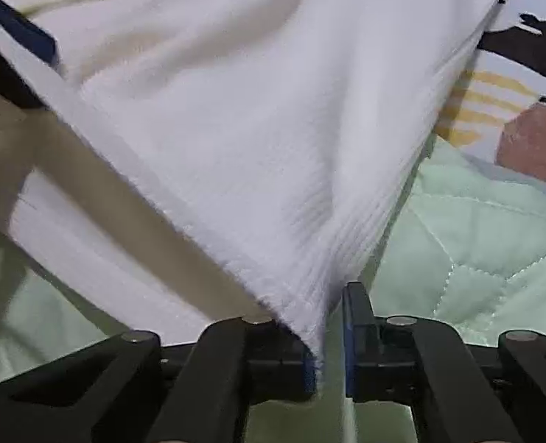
estimated depth of the spot at (x=504, y=201): 20.2 cm
the spot at (x=420, y=40) vs the spot at (x=117, y=392) depth delta: 20.8 cm
distant one of the spot at (x=539, y=371), the spot at (x=410, y=252): The spot at (x=410, y=252)
measured distance the spot at (x=117, y=392) to the spot at (x=504, y=201): 17.5 cm
the spot at (x=139, y=54) depth from viewpoint: 27.8 cm
est. distance the spot at (x=539, y=371) to the spot at (x=420, y=40): 24.3 cm
depth at the spot at (x=382, y=393): 9.4 cm
